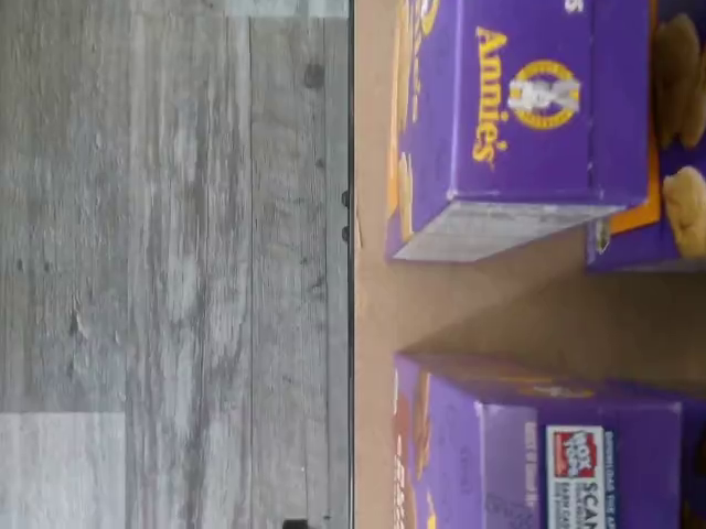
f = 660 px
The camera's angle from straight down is 5 degrees.
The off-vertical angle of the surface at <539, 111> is 89 degrees.
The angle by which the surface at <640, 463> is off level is 6 degrees.
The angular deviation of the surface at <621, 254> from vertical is 4 degrees.
